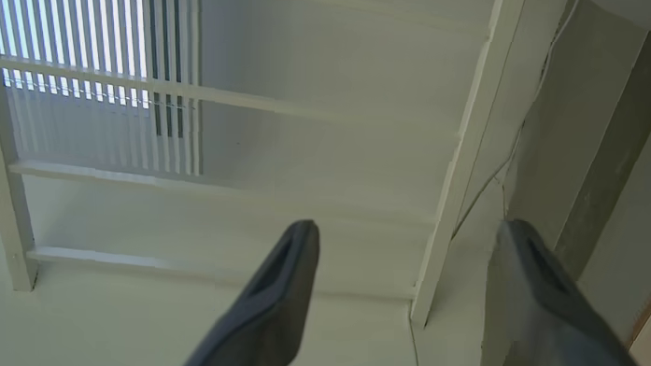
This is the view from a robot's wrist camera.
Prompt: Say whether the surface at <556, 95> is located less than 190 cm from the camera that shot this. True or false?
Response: True

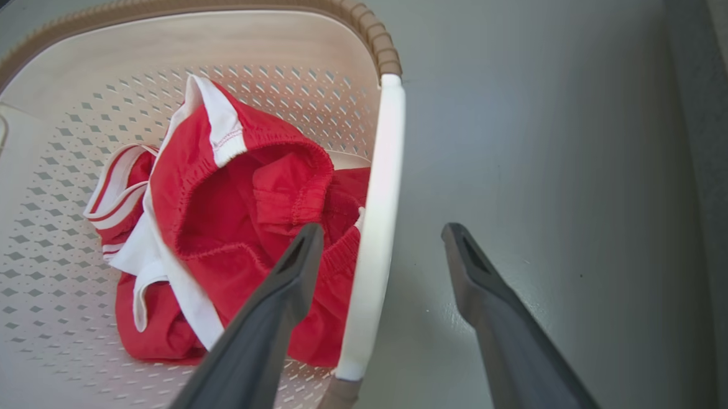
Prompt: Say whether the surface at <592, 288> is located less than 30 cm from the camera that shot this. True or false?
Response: True

